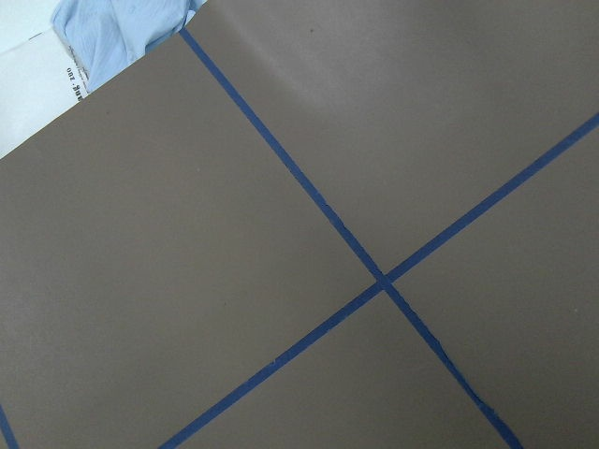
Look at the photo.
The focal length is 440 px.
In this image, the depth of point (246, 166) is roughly 48.1 cm.
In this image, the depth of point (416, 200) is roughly 44.3 cm.
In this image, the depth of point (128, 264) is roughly 47.2 cm.
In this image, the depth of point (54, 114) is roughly 65.5 cm.
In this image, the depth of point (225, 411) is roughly 41.9 cm.
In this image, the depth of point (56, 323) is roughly 46.7 cm.
